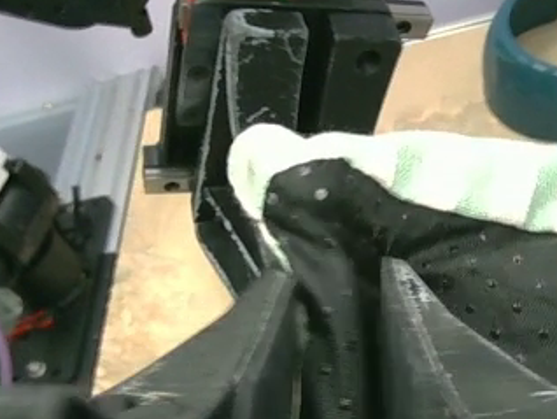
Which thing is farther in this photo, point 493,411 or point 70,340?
point 70,340

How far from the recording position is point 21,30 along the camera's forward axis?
2.598 feet

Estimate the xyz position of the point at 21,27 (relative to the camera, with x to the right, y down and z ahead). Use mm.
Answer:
(-284, -203, 788)

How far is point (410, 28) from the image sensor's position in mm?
218

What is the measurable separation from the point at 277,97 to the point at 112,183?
55.9cm

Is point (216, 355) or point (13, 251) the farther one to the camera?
point (13, 251)

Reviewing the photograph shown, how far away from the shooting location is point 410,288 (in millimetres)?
120

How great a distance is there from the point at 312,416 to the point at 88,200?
0.619m

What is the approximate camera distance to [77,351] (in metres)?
0.603

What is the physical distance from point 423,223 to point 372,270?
0.019 meters

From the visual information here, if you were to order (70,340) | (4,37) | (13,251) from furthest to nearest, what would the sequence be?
(4,37) > (70,340) > (13,251)

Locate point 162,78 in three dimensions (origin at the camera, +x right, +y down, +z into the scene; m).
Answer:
(-0.138, -0.158, 0.838)

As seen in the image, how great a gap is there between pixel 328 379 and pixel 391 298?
2.9cm

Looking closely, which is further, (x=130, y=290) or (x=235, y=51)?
(x=130, y=290)

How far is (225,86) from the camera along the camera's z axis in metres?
0.205

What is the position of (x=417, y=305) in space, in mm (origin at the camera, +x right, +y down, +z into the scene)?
(23, 16, 110)

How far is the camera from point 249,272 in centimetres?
23.8

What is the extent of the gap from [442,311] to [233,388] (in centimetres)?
4.1

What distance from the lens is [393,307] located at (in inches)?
4.51

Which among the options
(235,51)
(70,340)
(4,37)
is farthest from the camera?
(4,37)

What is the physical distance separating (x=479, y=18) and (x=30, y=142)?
53.2 centimetres

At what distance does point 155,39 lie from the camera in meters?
0.802

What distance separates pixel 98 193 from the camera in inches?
28.64
